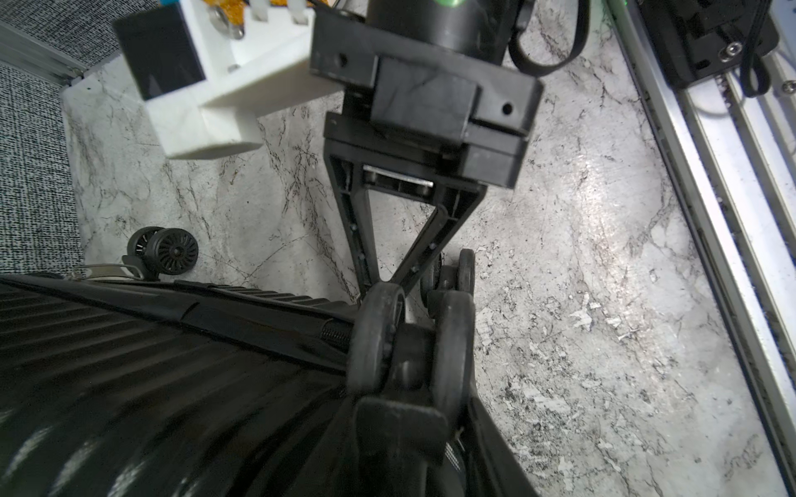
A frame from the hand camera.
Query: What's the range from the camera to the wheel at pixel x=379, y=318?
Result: Approx. 9.2cm.
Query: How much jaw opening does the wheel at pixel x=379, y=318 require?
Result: Approx. 1.3cm.
